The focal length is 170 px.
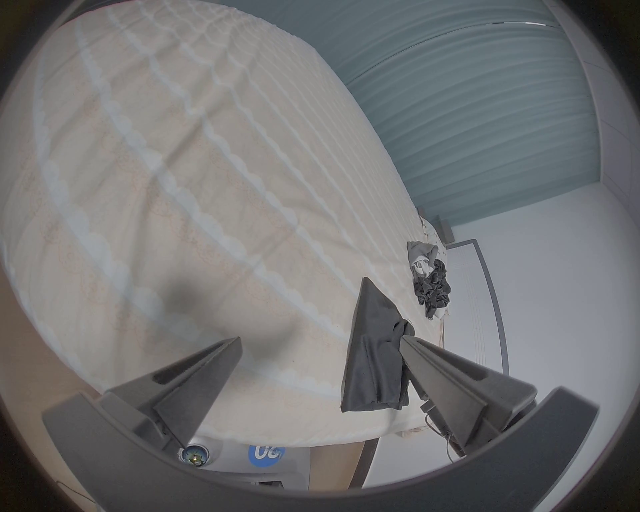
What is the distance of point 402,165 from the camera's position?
1356 mm

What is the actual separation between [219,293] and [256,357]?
0.063m

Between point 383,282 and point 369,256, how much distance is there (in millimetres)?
79

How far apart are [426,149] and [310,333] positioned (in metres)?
1.680

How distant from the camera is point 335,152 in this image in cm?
35.6

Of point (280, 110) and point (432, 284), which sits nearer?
point (280, 110)

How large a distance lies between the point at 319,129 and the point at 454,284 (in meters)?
1.485

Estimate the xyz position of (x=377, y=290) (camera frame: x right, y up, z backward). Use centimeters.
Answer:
(11.2, -6.6, -31.4)

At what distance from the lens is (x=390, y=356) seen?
278 millimetres

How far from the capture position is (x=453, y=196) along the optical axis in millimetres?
1373

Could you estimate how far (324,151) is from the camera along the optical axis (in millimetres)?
318

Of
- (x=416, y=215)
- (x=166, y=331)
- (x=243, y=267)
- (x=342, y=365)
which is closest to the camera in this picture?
(x=166, y=331)

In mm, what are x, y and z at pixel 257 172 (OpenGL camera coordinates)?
(-70, 96, -181)

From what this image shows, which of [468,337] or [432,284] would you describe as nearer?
[432,284]

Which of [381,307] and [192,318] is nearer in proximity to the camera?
[192,318]

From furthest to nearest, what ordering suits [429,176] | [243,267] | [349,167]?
[429,176] → [349,167] → [243,267]

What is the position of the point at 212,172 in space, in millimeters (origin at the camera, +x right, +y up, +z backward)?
(-100, 79, -138)

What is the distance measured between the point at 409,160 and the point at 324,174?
146.3 cm

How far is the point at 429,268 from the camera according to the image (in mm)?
609

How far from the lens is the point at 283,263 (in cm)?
18.2

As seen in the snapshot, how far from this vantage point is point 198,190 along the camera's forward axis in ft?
0.412

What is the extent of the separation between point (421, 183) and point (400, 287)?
4.676ft

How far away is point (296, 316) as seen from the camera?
17.7cm
